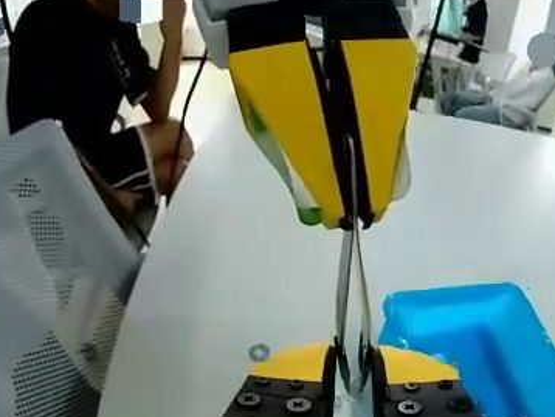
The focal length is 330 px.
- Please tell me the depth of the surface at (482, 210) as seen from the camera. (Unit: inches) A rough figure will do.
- That's 15 in.
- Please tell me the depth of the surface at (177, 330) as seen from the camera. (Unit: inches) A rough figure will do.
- That's 9 in.
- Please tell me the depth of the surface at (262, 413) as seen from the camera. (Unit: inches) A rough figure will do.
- That's 3 in.
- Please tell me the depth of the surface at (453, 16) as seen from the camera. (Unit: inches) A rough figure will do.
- That's 56 in.
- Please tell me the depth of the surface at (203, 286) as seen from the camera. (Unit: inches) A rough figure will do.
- That's 11 in.
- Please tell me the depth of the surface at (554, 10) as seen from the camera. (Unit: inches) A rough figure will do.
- That's 90 in.
